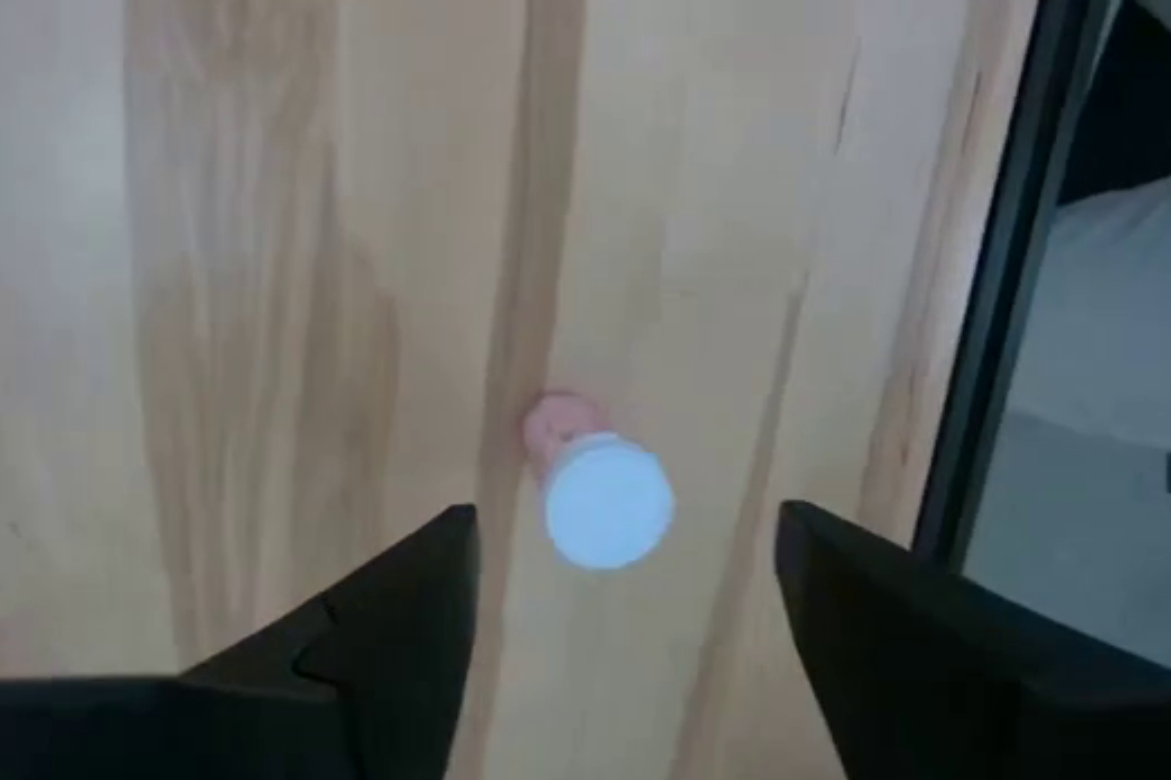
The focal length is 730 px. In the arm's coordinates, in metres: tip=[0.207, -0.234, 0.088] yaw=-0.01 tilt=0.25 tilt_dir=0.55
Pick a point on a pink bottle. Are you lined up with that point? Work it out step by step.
Pink bottle: pixel (588, 476)
Spot straight below the gripper: (570, 464)
Error right in the image ≈ 0.004 m
Error up in the image ≈ -0.002 m
Image right, in the arm's axes = (cos(yaw), sin(yaw)) = (cos(-0.01), sin(-0.01)) = (1.000, -0.010)
Image up, in the arm's axes = (-sin(yaw), cos(yaw)) = (0.010, 1.000)
Move = error right × image right + error up × image up = 0.004 × (1.000, -0.010) + (-0.002) × (0.010, 1.000) = (0.004, -0.002) m
Target = tip + move = (0.207, -0.234) + (0.004, -0.002) = (0.211, -0.236) m
Distance to move = √(0.004² + (-0.002)²) = 0.004 m
Lined up (within 0.02 m)? 0.004 < 0.02, so yes
